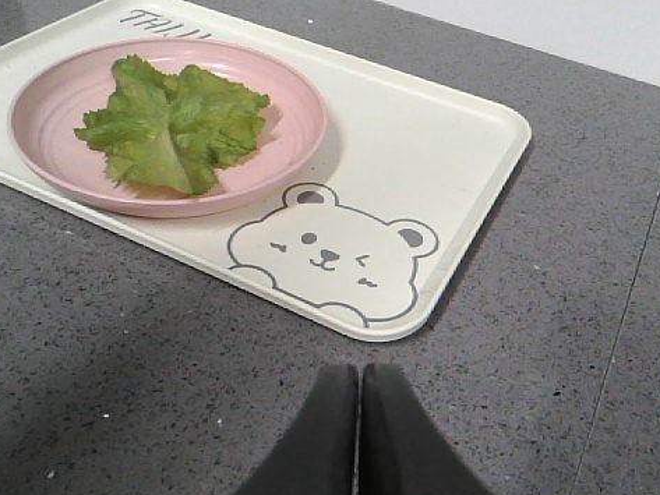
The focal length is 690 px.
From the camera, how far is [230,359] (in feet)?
1.148

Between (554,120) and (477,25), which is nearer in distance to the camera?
(554,120)

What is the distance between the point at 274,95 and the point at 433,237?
0.172 metres

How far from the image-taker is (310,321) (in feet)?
1.225

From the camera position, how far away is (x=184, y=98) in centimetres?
47.7

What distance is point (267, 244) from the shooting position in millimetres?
412

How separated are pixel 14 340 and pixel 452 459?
1.022 feet

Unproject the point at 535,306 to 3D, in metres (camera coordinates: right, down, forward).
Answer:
(0.119, 0.034, 0.396)

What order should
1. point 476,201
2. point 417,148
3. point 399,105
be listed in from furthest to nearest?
point 399,105 → point 417,148 → point 476,201

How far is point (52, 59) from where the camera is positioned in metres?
0.548

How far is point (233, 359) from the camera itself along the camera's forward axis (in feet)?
1.148

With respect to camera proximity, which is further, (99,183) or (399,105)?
(399,105)

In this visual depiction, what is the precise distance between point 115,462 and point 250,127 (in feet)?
0.790

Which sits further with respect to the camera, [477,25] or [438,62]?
[477,25]

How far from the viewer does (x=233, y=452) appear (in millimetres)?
312

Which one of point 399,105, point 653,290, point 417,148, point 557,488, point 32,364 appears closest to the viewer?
point 557,488

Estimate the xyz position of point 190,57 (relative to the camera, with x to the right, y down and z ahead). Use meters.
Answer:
(-0.105, -0.144, 0.530)

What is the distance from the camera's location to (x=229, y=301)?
37.9 centimetres

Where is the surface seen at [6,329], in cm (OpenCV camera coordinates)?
(-15.9, 4.1, 35.2)

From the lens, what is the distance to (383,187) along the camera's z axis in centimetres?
46.4

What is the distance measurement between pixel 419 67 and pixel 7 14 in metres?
0.354

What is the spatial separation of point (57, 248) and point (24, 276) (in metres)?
0.025

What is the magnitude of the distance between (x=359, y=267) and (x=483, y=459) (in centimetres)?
13.4
